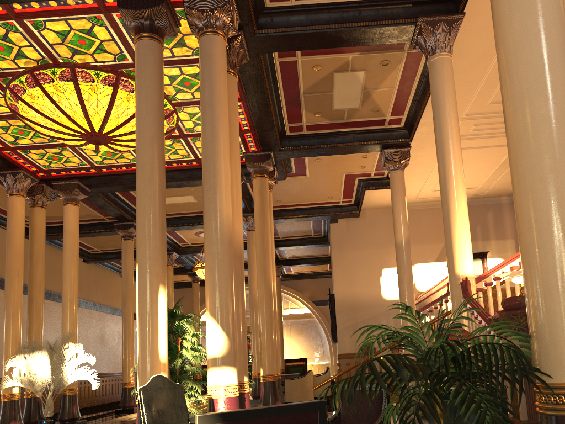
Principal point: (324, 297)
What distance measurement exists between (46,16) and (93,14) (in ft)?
2.15

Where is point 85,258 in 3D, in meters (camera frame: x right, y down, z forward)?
(-9.51, -1.57, 19.41)

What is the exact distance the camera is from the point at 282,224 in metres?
17.6

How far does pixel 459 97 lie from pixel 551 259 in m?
8.84

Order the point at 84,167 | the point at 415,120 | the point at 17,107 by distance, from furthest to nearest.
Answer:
the point at 84,167 > the point at 415,120 > the point at 17,107

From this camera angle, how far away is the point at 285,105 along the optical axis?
9533 millimetres

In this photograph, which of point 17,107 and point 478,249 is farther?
point 478,249

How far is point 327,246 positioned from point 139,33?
51.1 ft

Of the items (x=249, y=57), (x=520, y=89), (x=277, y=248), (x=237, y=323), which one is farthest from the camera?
(x=277, y=248)

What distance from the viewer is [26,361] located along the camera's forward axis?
10.4 m

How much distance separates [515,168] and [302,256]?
20.6 m

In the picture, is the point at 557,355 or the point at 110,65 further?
the point at 110,65

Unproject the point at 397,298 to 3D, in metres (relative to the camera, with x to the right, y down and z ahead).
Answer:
(2.65, 0.03, 16.46)

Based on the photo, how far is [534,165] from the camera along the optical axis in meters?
2.31

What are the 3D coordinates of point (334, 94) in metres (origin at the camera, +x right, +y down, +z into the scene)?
(0.21, -3.92, 9.26)

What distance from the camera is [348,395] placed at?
7.06ft

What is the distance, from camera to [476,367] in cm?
204

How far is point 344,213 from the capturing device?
15.9 meters

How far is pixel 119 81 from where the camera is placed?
26.5ft

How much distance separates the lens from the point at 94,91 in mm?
8078

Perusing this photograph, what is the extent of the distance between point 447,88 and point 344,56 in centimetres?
216

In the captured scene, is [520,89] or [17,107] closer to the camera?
[520,89]

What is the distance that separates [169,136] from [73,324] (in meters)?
4.93
